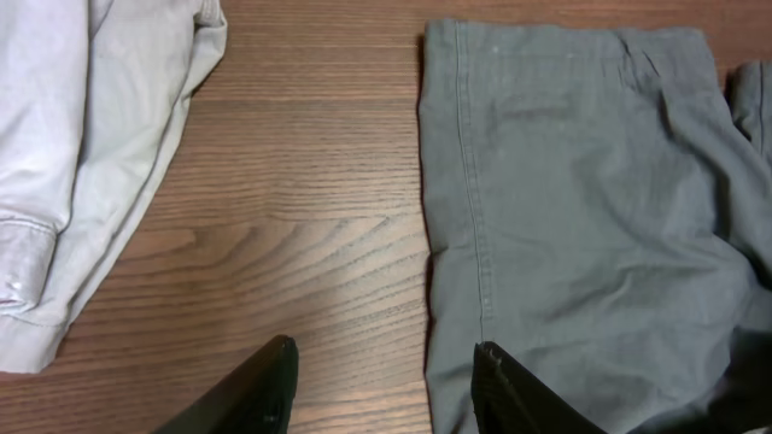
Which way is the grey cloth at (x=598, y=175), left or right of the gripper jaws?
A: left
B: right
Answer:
B
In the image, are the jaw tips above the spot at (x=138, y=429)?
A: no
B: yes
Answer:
B
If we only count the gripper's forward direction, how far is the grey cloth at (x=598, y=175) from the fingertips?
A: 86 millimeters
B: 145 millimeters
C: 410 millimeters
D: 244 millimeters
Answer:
D
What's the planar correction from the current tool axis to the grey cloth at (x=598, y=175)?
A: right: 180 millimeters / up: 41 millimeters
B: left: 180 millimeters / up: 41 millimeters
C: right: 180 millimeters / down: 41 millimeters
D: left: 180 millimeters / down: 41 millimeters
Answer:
C
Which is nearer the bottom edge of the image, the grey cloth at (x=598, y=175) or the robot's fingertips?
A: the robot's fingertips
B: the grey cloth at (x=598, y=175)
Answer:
A
